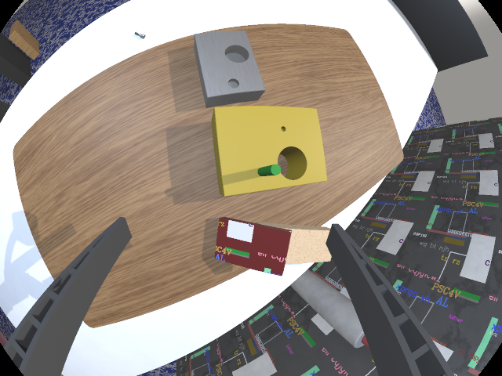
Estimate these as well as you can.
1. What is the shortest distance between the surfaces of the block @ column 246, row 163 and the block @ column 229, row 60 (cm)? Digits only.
1.6
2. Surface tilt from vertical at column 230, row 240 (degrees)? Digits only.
57
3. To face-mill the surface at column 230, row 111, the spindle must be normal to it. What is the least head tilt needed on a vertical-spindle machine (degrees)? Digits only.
0
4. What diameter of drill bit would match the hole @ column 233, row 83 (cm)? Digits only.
1.2
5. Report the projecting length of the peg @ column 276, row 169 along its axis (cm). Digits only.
3.1
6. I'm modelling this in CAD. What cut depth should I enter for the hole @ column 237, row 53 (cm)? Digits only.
1.5
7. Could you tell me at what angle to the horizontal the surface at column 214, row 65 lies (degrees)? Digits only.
0
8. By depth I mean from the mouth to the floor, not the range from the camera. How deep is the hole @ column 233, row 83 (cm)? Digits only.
0.6
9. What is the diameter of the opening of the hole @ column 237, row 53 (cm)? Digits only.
2.7
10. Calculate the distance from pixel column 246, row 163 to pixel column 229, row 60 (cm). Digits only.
11.5
